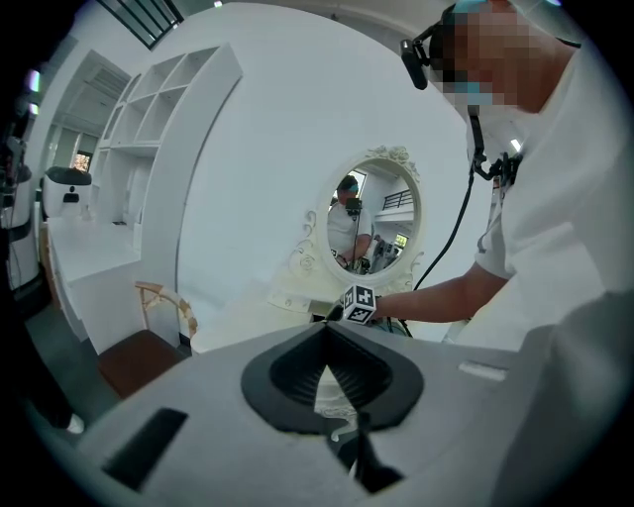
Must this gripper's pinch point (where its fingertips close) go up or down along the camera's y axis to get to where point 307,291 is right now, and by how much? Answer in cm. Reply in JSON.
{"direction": "down", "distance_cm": 11.4}

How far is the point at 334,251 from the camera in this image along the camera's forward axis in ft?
2.289

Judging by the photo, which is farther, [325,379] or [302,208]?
[302,208]

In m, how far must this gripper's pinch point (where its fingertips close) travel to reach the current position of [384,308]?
0.326

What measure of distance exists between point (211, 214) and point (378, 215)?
2.798 feet

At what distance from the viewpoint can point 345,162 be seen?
2.038 feet

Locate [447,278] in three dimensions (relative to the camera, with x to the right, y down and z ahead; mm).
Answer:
(803, 161, 770)

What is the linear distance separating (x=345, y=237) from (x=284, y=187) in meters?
0.363

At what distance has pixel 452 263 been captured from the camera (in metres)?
0.755

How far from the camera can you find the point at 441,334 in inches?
33.65

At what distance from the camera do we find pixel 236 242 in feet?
2.274

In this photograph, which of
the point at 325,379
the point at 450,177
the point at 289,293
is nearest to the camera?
the point at 325,379

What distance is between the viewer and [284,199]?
0.652 meters

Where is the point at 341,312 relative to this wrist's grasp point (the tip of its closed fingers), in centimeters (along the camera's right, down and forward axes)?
(6.2, 14.1, 35.8)

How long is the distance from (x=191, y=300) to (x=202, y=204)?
1.967ft

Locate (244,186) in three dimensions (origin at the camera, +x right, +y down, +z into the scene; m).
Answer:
(-0.364, -0.322, 0.641)

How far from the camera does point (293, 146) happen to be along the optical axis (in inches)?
23.85

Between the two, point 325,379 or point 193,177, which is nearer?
point 325,379

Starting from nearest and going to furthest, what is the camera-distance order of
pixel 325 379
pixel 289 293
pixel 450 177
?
pixel 325 379, pixel 289 293, pixel 450 177

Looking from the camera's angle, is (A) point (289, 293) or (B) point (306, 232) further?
(B) point (306, 232)

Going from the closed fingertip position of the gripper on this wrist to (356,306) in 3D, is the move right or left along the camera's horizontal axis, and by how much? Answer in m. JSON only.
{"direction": "right", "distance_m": 0.082}

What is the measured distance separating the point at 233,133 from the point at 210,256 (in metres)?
0.671

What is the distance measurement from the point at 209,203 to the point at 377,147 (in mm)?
892

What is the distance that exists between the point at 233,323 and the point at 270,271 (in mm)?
337

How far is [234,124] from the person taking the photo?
1.889 ft

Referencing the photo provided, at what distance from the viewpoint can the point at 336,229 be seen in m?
0.683

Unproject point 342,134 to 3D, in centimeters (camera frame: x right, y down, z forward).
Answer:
(10.7, -56.7, 59.6)
